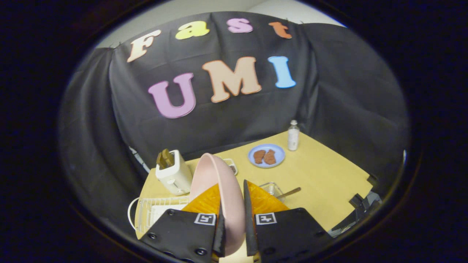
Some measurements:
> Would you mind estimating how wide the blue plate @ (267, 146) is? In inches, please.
8.3in
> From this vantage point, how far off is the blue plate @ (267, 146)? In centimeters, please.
72.6cm
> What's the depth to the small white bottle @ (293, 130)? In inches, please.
23.7in
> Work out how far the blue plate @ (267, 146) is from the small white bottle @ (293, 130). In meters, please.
0.203m
